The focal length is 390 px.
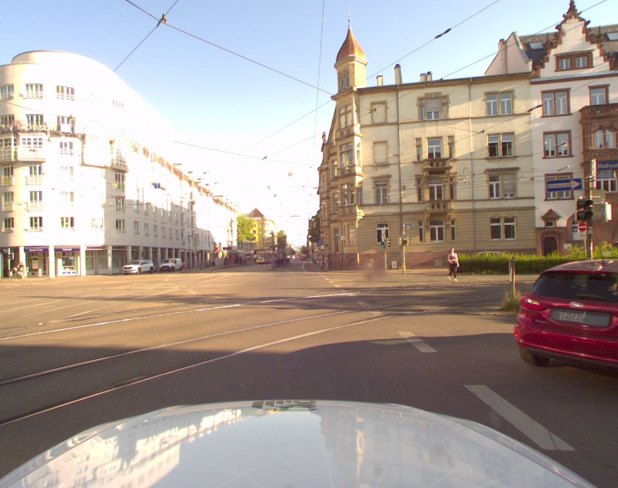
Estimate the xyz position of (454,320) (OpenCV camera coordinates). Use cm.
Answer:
(315, 167, 891)

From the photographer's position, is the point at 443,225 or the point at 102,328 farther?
the point at 443,225

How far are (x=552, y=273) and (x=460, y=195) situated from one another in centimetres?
3545

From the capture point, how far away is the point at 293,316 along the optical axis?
32.2 feet

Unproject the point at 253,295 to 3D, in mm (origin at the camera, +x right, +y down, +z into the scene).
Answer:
(-2271, 2010, 15314)

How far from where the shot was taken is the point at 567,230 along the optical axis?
3744 centimetres

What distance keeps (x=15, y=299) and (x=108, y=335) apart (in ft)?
39.1

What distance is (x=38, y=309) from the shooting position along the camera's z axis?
39.6 ft

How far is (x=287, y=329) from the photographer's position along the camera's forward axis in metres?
8.02

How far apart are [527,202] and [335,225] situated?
19.1m

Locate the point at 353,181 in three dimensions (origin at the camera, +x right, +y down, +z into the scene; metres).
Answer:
(4.19, -6.07, 39.33)

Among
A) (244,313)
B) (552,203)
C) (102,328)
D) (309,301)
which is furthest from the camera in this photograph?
(552,203)

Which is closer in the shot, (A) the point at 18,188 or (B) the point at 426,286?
(B) the point at 426,286

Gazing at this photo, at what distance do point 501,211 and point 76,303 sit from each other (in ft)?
119

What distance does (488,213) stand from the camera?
126 feet

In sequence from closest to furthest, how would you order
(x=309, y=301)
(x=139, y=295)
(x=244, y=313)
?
(x=244, y=313) → (x=309, y=301) → (x=139, y=295)

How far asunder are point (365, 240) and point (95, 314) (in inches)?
1221

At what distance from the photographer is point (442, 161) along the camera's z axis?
126 ft

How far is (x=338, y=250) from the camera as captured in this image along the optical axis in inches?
1812

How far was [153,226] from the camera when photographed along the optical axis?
178 ft

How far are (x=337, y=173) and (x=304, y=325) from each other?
39.0 meters

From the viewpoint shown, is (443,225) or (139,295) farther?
(443,225)

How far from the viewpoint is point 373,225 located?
39425 mm
